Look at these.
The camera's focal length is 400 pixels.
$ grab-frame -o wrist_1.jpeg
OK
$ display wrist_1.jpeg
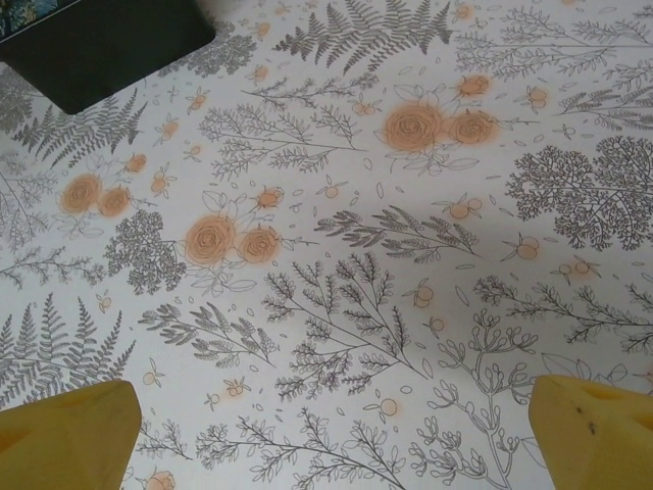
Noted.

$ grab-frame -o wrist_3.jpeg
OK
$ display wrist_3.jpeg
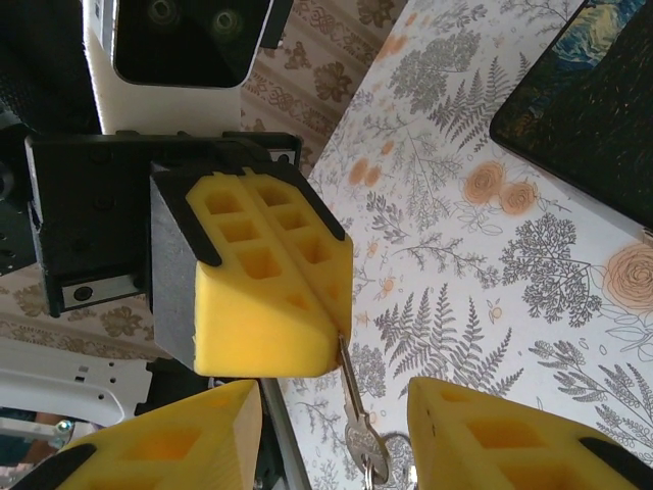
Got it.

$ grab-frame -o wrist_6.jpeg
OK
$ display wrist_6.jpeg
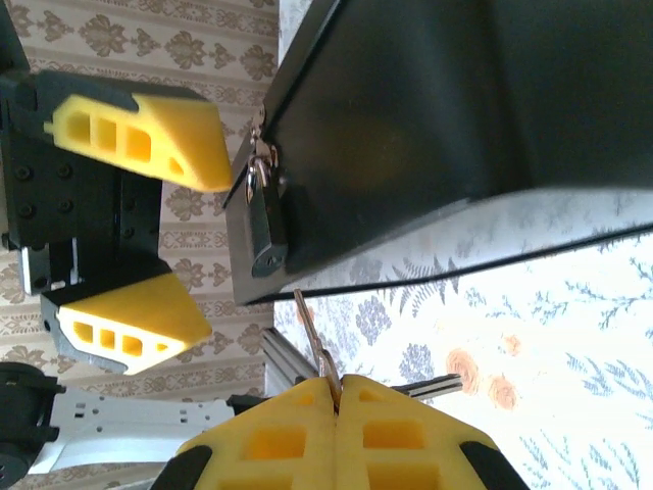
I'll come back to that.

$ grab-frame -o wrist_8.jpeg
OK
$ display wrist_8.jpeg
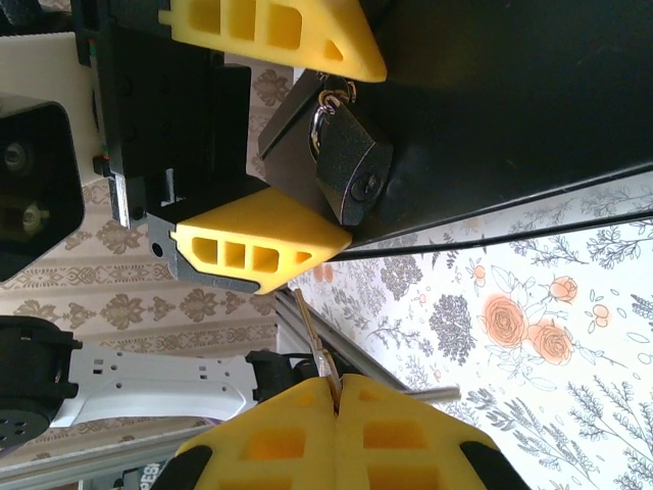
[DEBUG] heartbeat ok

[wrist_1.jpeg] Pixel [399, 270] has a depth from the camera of 10.0 inches.
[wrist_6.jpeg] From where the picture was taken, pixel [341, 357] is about 20.4 inches away.
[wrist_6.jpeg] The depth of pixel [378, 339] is 17.1 inches.
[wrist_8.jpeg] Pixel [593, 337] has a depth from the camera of 9.5 inches.
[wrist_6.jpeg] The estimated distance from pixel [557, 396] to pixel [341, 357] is 12.0 inches.
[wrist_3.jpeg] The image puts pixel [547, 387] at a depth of 9.3 inches.
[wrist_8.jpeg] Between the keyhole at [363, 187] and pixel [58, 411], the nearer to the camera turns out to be the keyhole at [363, 187].
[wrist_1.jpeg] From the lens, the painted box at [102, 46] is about 14.0 inches away.
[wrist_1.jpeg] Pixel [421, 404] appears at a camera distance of 8.7 inches.
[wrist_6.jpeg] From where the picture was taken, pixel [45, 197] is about 6.5 inches away.
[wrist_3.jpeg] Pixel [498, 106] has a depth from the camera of 14.1 inches.
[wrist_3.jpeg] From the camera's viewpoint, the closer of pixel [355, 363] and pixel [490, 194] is pixel [490, 194].
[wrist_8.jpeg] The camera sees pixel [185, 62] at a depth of 5.9 inches.
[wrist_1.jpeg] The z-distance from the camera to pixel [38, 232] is 13.6 inches.
